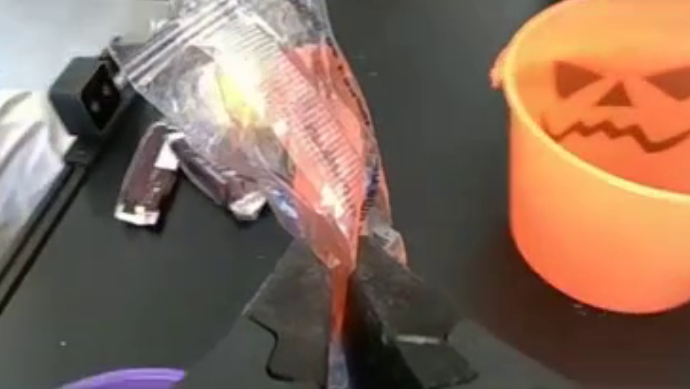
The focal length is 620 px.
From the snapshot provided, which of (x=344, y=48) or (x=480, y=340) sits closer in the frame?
(x=480, y=340)

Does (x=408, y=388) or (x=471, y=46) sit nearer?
(x=408, y=388)

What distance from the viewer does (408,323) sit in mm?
75

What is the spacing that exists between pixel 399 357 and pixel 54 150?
0.664m

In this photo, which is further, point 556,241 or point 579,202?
point 556,241

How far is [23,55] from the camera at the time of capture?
6.129ft

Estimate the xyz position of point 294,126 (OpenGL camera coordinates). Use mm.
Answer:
(-8, 11, -101)

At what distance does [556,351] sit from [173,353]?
0.672ft

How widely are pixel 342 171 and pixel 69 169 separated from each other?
38.8 cm

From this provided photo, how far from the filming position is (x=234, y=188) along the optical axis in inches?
15.58

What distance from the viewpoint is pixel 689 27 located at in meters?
0.340

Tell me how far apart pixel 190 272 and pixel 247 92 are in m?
0.293

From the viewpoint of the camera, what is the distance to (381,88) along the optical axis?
46.9 centimetres

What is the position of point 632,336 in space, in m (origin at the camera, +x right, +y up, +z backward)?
(0.147, -0.073, -0.339)

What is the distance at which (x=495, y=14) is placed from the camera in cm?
51.7

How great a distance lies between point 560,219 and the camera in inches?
12.06

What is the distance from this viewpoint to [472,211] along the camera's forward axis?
39.4cm

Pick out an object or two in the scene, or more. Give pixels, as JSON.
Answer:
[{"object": "clear crinkled wrapper", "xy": [270, 99]}]
